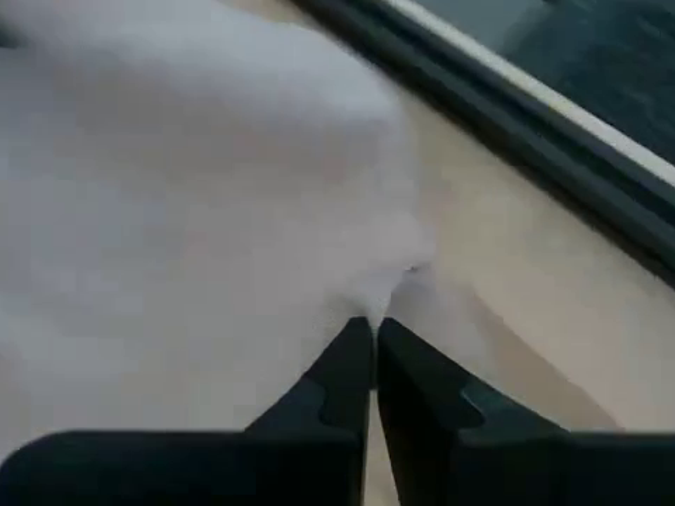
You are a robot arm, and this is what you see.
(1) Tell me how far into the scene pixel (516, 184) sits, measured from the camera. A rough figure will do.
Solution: The depth of pixel (516, 184) is 19 cm.
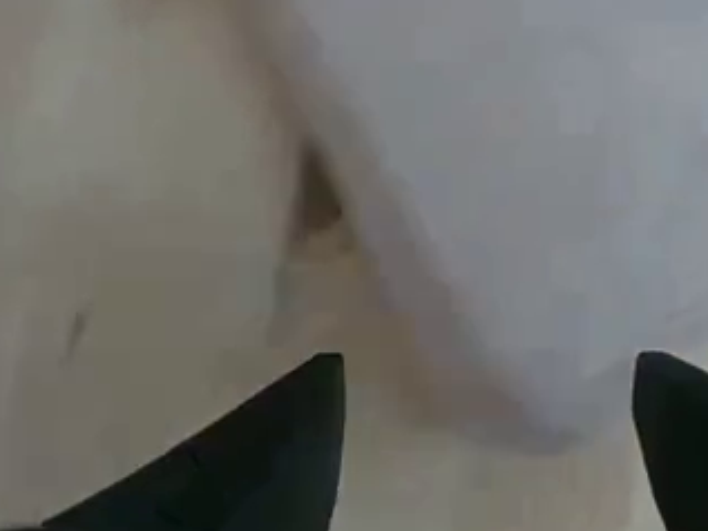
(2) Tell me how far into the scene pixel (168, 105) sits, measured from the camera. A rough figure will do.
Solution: The depth of pixel (168, 105) is 12 cm.
